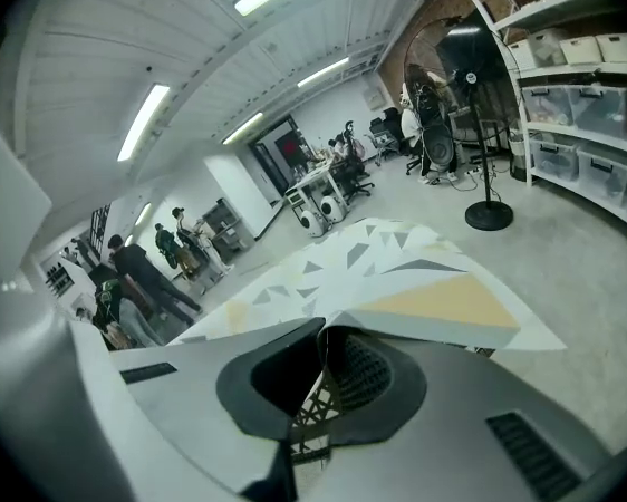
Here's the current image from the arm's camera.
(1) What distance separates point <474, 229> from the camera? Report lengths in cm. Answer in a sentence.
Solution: In this image, the depth of point <474, 229> is roughly 103.2cm.
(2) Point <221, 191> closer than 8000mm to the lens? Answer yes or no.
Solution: yes
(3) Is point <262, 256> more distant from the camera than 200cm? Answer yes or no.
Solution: yes
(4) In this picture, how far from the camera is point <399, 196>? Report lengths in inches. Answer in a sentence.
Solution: Along the camera's viewing axis, point <399, 196> is 83.1in out.
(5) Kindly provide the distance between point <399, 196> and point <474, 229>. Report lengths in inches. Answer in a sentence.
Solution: The real-world distance between point <399, 196> and point <474, 229> is approximately 48.8in.
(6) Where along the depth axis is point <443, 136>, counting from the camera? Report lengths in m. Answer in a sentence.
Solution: The camera is separated from point <443, 136> by 1.291m.
